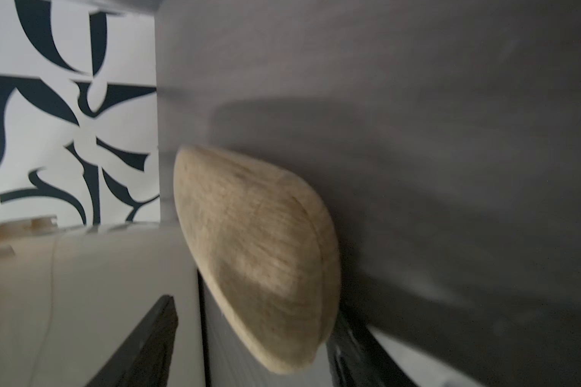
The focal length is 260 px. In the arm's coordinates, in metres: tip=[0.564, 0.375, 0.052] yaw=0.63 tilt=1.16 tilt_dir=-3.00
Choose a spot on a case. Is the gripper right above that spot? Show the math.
Case: pixel (249, 258)
Where the gripper would land: (307, 292)
Error right in the picture ≈ 0.003 m
Error up in the picture ≈ 0.019 m
Picture right, in the arm's axes = (cos(yaw), sin(yaw)) = (cos(0.63), sin(0.63)) = (0.808, 0.589)
Picture up, in the arm's axes = (-sin(yaw), cos(yaw)) = (-0.589, 0.808)
Move = error right * picture right + error up * picture up = 0.003 * (0.808, 0.589) + 0.019 * (-0.589, 0.808) = (-0.009, 0.017) m
Goal = tip + move = (0.564, 0.375) + (-0.009, 0.017) = (0.555, 0.392) m
Distance to move = sqrt((-0.009)^2 + 0.017^2) = 0.019 m
Lined up (within 0.02 m)? 0.019 < 0.02, so yes
